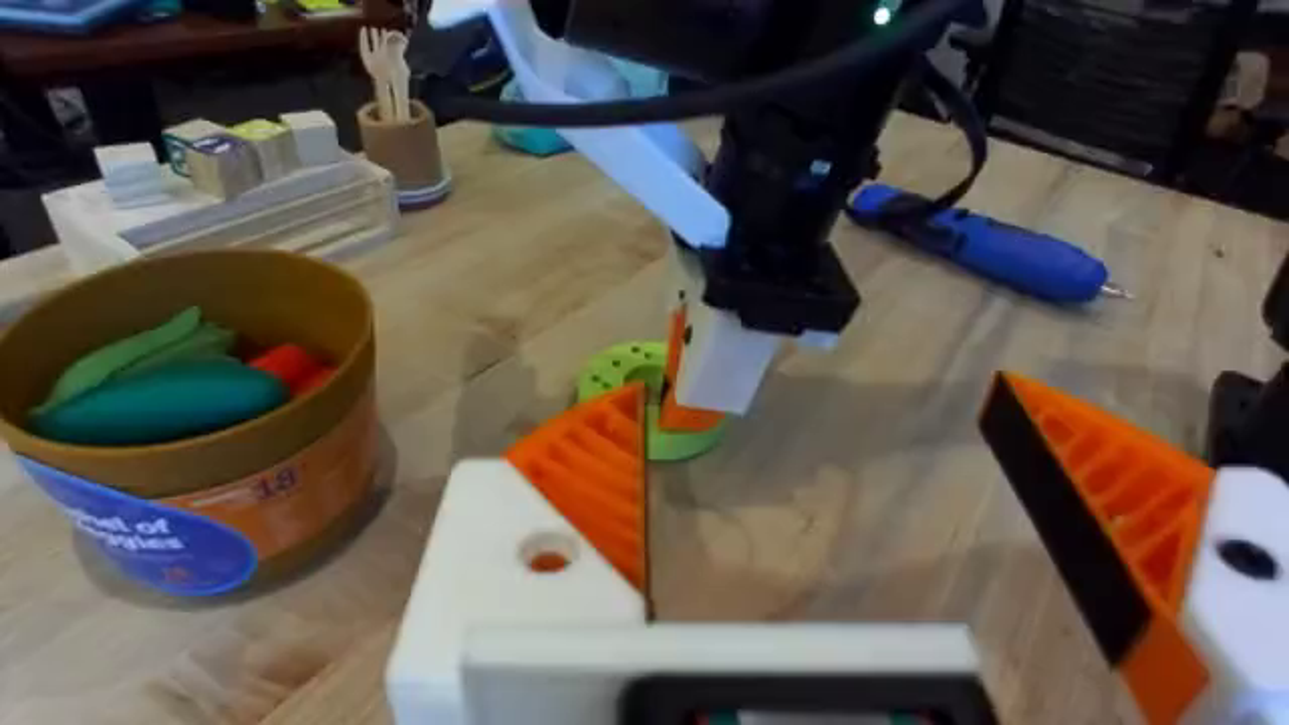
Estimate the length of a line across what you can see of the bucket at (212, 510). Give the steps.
Physical size ~ 15.3 cm
Edges: (184, 255), (192, 595)
Size in pixels = sqrt((192 - 184)**2 + (595 - 255)**2) = 340 px
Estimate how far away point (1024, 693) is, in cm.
31.1
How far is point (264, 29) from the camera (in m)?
1.299
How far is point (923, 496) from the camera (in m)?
0.398
